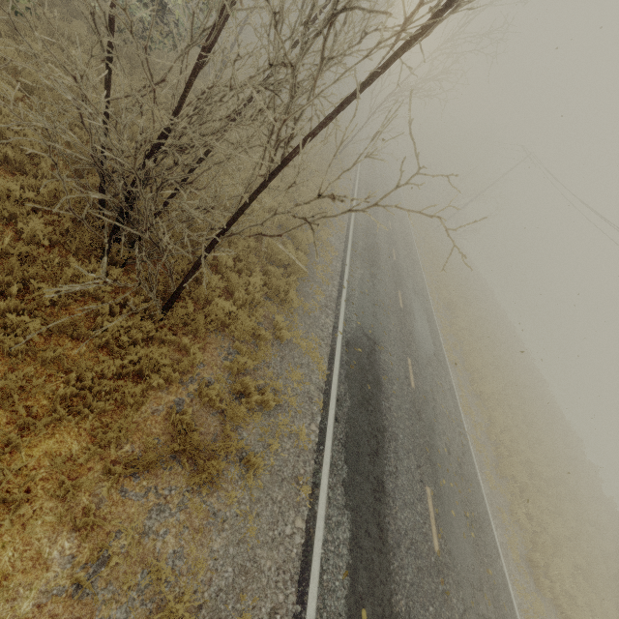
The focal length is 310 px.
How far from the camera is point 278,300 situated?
8.87 m

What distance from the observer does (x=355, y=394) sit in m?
8.94

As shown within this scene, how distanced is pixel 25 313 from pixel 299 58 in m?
5.07

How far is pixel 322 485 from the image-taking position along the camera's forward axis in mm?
6504

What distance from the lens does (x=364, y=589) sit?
18.8ft

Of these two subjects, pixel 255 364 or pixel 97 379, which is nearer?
pixel 97 379

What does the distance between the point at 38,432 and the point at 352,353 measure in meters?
7.76

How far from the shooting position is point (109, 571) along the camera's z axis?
11.9 feet

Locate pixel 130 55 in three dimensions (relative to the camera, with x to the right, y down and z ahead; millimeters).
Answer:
(-6300, -8914, 10867)

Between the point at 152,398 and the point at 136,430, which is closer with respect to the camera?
the point at 136,430

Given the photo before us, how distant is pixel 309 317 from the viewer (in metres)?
9.95

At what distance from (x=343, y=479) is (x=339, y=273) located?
8330mm

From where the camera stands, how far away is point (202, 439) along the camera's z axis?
5527mm

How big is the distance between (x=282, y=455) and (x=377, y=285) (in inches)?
400

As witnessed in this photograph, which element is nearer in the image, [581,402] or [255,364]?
[255,364]

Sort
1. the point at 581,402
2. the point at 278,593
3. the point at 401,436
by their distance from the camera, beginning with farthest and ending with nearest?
the point at 581,402, the point at 401,436, the point at 278,593

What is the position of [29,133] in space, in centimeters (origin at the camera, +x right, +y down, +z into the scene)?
(-571, -358, 632)

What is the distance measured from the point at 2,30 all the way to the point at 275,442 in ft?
39.3

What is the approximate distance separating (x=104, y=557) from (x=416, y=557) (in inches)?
249

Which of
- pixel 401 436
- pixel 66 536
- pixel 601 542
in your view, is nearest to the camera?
pixel 66 536

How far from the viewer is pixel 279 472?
20.2 ft

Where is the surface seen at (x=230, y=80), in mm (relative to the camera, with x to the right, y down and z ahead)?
(-994, -2884, 3902)

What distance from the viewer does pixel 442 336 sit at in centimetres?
1800
